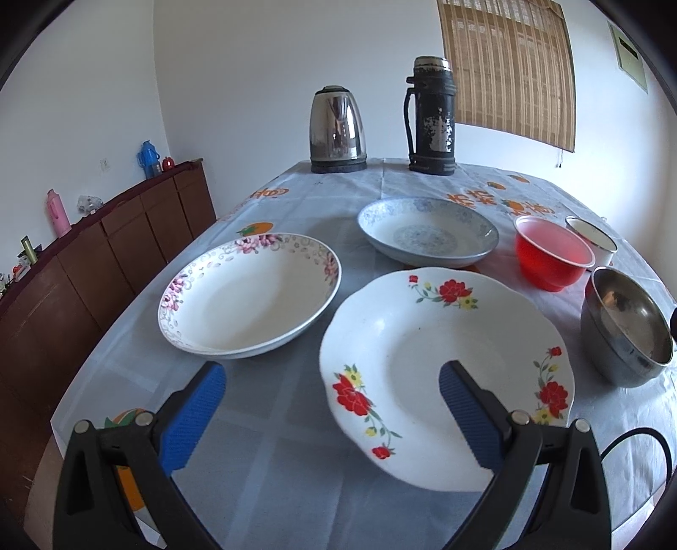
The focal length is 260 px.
From where this photo was taken, how far away is the spot at (x=147, y=250), in meters?
=> 1.6
Please tell me the depth of the spot at (x=249, y=167) as seen from the camera. Report lengths in meters.
=> 2.0
Could you figure out which of the spot at (x=240, y=353) and the spot at (x=369, y=166) is farther away?
=> spot at (x=369, y=166)
The spot at (x=315, y=83) — depth, in meters?
=> 1.5
